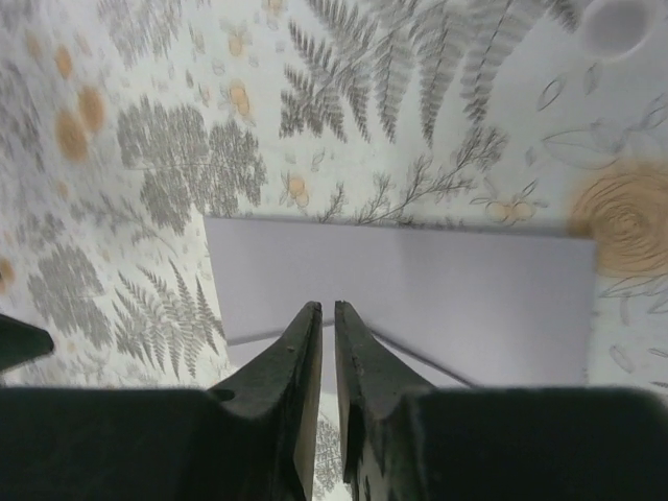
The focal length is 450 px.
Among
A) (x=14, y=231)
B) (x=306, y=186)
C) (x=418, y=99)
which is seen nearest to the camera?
(x=418, y=99)

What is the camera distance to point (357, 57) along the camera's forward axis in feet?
0.670

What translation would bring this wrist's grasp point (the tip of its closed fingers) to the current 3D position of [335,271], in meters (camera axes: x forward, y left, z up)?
(0.100, -0.003, 0.008)

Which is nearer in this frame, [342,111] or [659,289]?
[659,289]

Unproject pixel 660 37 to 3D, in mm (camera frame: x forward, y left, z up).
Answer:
(148, -107, 70)

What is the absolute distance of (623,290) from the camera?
177 mm

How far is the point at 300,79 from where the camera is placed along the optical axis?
0.732 feet

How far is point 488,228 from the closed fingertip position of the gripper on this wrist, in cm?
9.0

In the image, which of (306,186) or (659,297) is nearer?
(659,297)

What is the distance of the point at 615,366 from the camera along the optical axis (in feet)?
0.615

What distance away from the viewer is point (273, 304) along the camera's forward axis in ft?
0.925

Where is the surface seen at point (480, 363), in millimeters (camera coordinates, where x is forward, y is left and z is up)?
(220, -71, -55)

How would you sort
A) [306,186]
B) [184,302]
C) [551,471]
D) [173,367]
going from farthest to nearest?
[173,367], [184,302], [306,186], [551,471]

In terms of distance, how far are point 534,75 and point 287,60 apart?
11.6cm

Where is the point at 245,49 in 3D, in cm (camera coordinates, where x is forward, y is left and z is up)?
(23.4, 4.6, 10.4)

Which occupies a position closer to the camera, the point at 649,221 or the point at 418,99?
the point at 649,221

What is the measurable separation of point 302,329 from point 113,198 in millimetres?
281

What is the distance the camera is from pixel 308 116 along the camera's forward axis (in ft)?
0.745

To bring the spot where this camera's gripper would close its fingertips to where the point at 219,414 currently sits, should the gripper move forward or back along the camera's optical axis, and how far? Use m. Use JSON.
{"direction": "back", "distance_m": 0.109}

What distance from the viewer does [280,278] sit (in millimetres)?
272

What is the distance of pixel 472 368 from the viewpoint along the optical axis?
0.223m

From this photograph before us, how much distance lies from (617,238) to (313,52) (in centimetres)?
15.4

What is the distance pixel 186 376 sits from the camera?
363 millimetres

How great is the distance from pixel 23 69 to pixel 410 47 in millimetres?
321

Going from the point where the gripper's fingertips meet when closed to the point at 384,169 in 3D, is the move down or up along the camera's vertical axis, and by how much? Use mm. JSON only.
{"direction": "up", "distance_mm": 58}

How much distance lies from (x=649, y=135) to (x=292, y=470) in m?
0.164

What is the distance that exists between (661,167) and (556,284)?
57 mm
